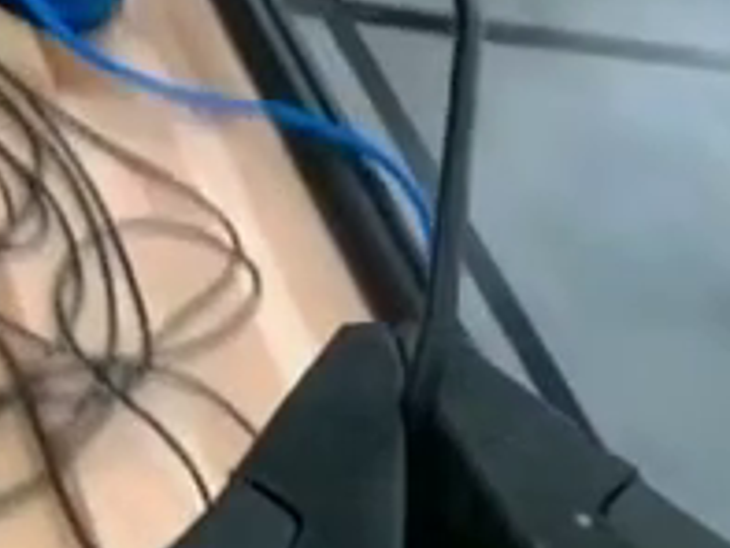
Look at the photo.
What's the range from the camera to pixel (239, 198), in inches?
17.8 inches
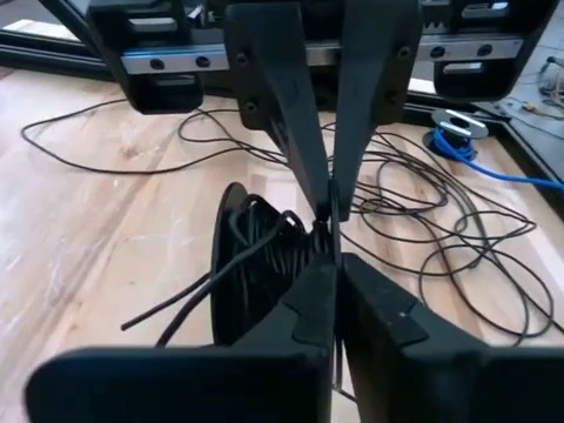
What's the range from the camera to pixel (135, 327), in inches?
9.1 inches
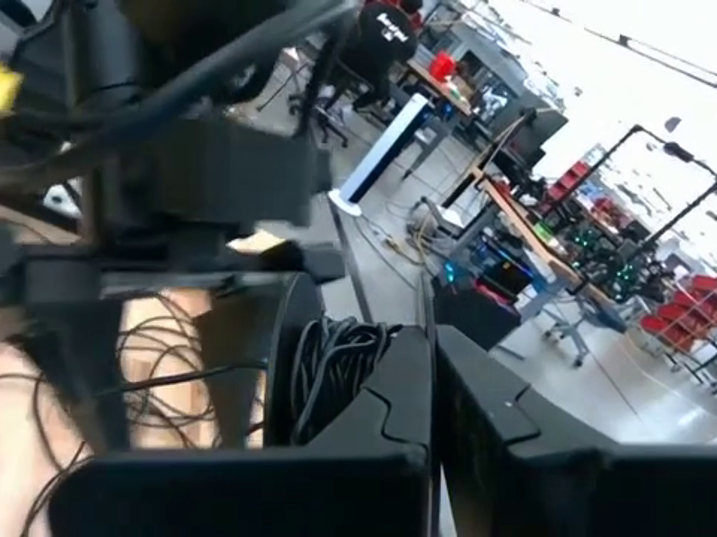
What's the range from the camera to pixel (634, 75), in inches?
171.4 inches
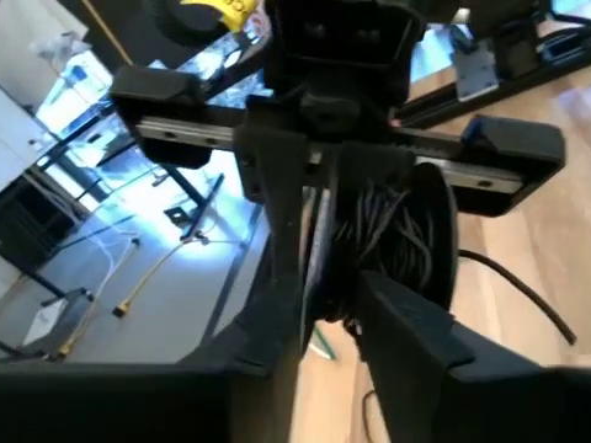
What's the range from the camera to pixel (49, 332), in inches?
107.4 inches
